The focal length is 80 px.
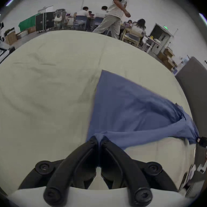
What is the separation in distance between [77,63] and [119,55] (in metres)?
0.291

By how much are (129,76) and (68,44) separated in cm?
42.9

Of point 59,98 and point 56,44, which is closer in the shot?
point 59,98

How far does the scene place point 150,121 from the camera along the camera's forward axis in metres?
0.208

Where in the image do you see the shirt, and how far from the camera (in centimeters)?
(130, 112), 20.0 centimeters

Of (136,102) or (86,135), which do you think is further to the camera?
(136,102)

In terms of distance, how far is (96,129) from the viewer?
0.565ft

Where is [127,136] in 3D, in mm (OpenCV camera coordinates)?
(63, 84, 179)

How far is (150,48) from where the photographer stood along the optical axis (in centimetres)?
189.2

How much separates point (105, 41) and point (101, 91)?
61.6 centimetres

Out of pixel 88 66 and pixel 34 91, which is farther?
pixel 88 66

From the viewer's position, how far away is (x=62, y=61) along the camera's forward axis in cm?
26.0

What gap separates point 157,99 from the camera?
0.279m

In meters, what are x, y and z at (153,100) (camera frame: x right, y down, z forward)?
(0.194, -0.011, 0.259)

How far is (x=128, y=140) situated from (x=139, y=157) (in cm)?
6.8

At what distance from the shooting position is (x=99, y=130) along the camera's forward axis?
171mm

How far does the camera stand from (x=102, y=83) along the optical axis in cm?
22.7

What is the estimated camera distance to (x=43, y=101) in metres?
0.166
